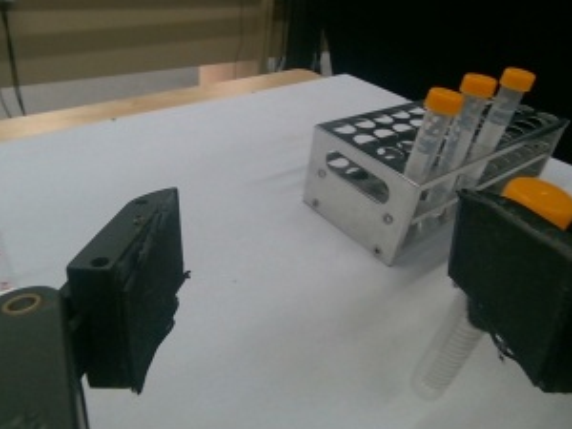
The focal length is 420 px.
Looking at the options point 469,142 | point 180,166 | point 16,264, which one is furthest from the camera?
point 180,166

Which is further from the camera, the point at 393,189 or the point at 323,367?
the point at 393,189

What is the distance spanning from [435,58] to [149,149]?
103.7 centimetres

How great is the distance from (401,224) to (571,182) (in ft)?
0.910

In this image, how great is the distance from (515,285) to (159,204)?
0.075 metres

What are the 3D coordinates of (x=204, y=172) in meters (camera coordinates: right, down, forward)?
(-0.077, -0.040, 0.392)

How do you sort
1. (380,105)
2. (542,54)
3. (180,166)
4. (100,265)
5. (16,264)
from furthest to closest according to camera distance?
(542,54)
(380,105)
(180,166)
(16,264)
(100,265)

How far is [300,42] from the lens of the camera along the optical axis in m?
1.517

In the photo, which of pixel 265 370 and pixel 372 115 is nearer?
pixel 265 370

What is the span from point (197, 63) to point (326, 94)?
49.25 inches

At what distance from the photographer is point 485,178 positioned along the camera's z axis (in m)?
0.343

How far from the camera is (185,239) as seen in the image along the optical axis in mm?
313

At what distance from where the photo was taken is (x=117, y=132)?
1.434ft

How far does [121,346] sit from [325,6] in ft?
5.360

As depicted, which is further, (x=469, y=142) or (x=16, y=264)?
(x=469, y=142)

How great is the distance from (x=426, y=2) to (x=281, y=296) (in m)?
1.168

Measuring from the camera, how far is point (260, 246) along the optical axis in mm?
316

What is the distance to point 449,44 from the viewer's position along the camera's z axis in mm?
1144

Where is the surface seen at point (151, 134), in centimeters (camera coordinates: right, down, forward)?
(-14.6, -8.7, 44.3)

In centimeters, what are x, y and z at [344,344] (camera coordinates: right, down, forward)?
(3.5, 7.9, 25.3)

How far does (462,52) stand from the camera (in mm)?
1119

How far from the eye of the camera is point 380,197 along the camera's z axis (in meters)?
0.305

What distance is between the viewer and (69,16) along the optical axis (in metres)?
1.343
